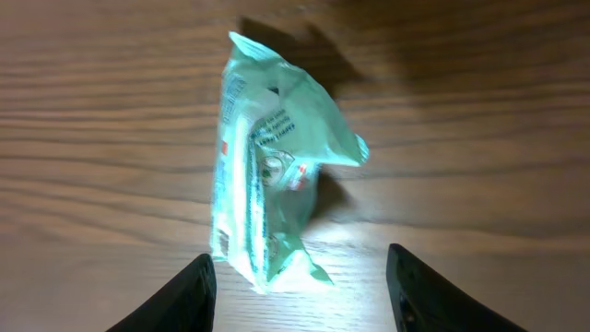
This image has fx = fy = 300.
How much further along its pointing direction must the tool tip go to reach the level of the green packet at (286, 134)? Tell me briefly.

Approximately 1.4 inches.

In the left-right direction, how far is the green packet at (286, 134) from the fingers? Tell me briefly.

Best guess: 0.1 inches left.

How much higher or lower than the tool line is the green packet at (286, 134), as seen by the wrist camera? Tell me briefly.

Roughly 1.4 inches up.

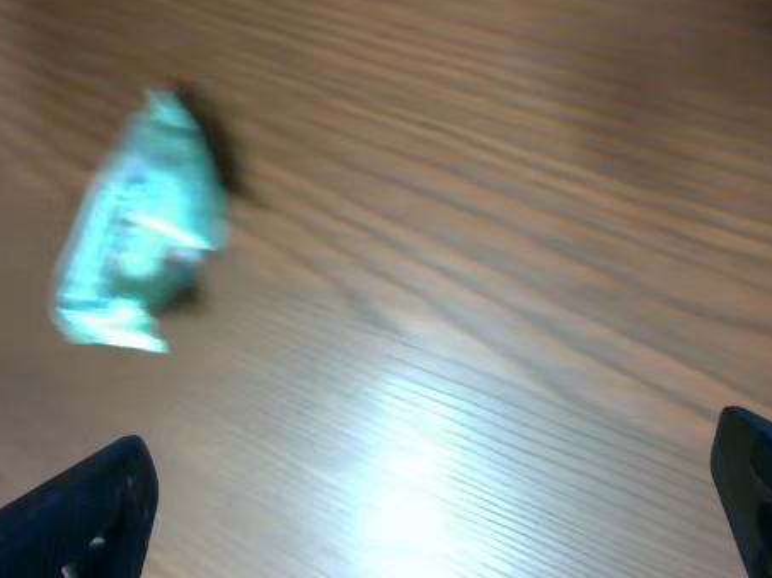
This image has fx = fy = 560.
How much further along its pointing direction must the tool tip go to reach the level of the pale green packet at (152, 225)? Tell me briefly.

Approximately 5.8 inches.

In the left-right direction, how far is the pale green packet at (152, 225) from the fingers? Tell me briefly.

Best guess: 4.4 inches left.

